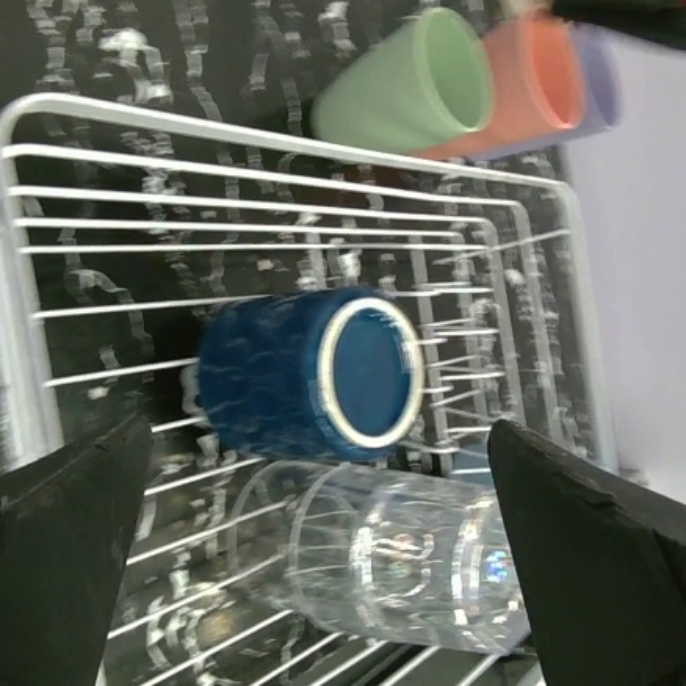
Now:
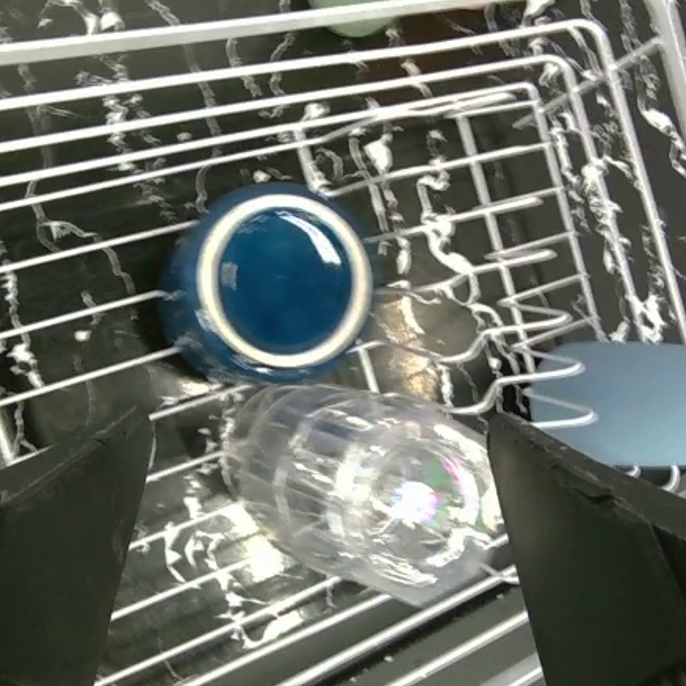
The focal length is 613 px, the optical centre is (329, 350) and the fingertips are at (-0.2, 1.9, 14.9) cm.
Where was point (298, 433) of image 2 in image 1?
[373, 504]
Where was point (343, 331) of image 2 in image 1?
[402, 424]
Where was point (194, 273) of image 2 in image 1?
[316, 354]
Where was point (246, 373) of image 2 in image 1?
[337, 450]
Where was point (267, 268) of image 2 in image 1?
[359, 359]
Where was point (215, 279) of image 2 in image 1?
[328, 362]
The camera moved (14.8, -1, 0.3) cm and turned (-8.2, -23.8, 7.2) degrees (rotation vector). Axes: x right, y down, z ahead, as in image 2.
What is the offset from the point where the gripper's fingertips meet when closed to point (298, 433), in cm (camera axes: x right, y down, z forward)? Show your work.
Match in image 1: (373, 504)
Lens distortion: small
Without the rotation = (373, 504) rotated by (8.2, 23.8, -7.2) degrees = (665, 402)
Disparity in x = 665 - 298 = 367 px
Pixels from centre = 665 - 329 = 336 px
Depth = (focal length * move right - pixels from centre * move ahead) / disparity = (613 * 14.8 - 336 * 0.3) / 367 = (9072.4 - 100.8) / 367 = 8971.6 / 367 = 24.4 cm
Right of the camera = (x - centre x) * depth / focal length = (298 - 329) * 24.4 / 613 = -1.2 cm
Down from the camera = (y - centre y) * depth / focal length = (433 - 350) * 24.4 / 613 = 3.3 cm
From the fingertips = (right, down, depth) - fingertips = (-1.2, 3.3, 24.4) - (-0.2, 1.9, 14.9) = (-1.0, 1.4, 9.5) cm
Is that point where the fingertips would close? no
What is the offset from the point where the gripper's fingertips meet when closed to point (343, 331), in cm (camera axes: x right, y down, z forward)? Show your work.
Match in image 1: (402, 424)
Lens distortion: small
Without the rotation = (402, 424) rotated by (8.2, 23.8, -7.2) degrees = (694, 310)
Disparity in x = 694 - 343 = 351 px
Pixels from centre = 694 - 329 = 365 px
Depth = (focal length * move right - pixels from centre * move ahead) / disparity = (613 * 14.8 - 365 * 0.3) / 351 = (9072.4 - 109.5) / 351 = 8962.9 / 351 = 25.5 cm
Right of the camera = (x - centre x) * depth / focal length = (343 - 329) * 25.5 / 613 = 0.6 cm
Down from the camera = (y - centre y) * depth / focal length = (331 - 350) * 25.5 / 613 = -0.8 cm
From the fingertips = (right, down, depth) - fingertips = (0.6, -0.8, 25.5) - (-0.2, 1.9, 14.9) = (0.8, -2.7, 10.6) cm
Is that point where the fingertips would close? no
